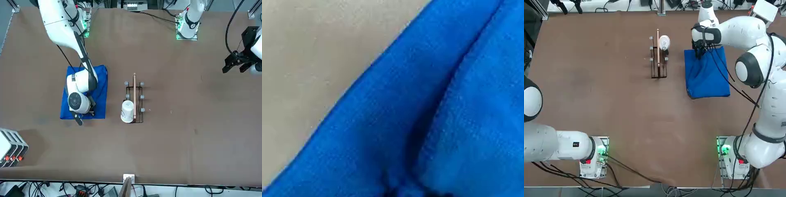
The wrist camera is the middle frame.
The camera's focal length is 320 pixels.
- Depth reading at pixel (x=308, y=27) (centimetres)? Tell me briefly.
- The distance from the camera to pixel (x=308, y=27) is 15.2 centimetres.
- Pixel (x=465, y=141) is how far from the camera (centimetres)? Tell me briefly.
- Along the camera's viewing axis, pixel (x=465, y=141) is 15.3 centimetres out.
- Estimate, in the real 3D scene, the distance from pixel (x=271, y=27) to pixel (x=510, y=155). Report lengths in centimetres. Tell me briefly.
- From pixel (x=271, y=27) to pixel (x=510, y=155) it is 12.7 centimetres.
- At what distance from the camera does pixel (x=482, y=2) appear (centimetres)? Tell me briefly.
- The depth at pixel (x=482, y=2) is 15.2 centimetres.
- Compute the depth of pixel (x=314, y=125) in camera coordinates. Report lengths in centimetres. Use a full sentence.
- The estimated depth of pixel (x=314, y=125) from the camera is 15.9 centimetres.
